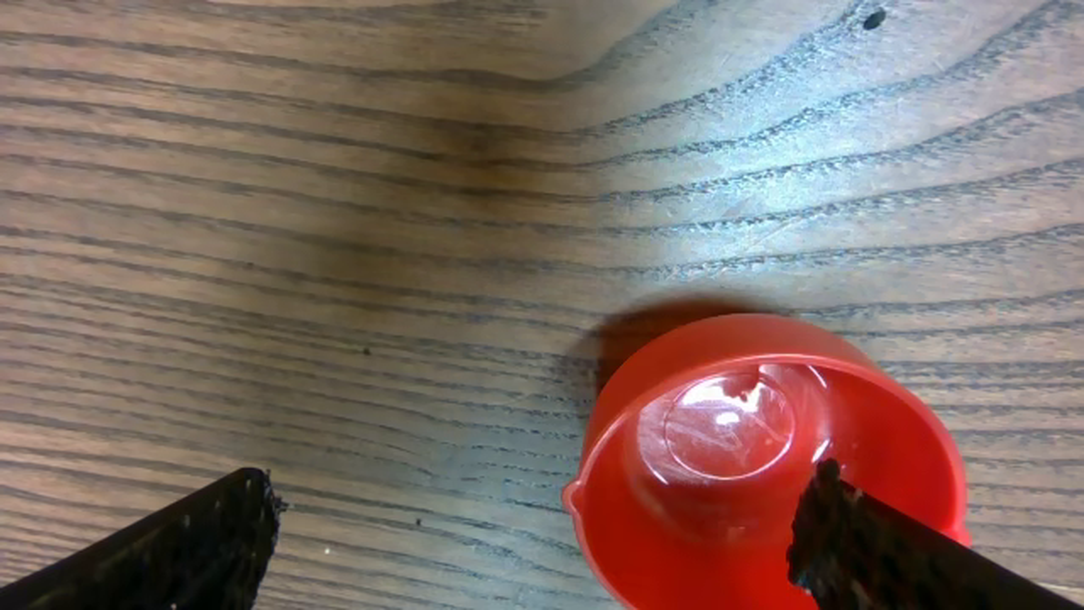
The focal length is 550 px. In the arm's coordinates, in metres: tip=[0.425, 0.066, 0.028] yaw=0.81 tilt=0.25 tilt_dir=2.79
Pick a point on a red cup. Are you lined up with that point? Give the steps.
Red cup: pixel (747, 397)
Spot straight below the gripper: (554, 420)
Offset right in the picture ~ 0.042 m
Offset up in the picture ~ 0.010 m
Picture right, in the arm's axes = (cos(yaw), sin(yaw)) = (cos(0.81), sin(0.81)) = (0.689, 0.724)
Picture up, in the arm's axes = (-sin(yaw), cos(yaw)) = (-0.724, 0.689)
Move = offset right * picture right + offset up * picture up = 0.042 * (0.689, 0.724) + 0.010 * (-0.724, 0.689) = (0.022, 0.037) m
Goal = tip + move = (0.425, 0.066) + (0.022, 0.037) = (0.447, 0.103) m
Distance to move = sqrt(0.022**2 + 0.037**2) = 0.043 m
Lined up (within 0.02 m)? 0.043 >= 0.02, so no
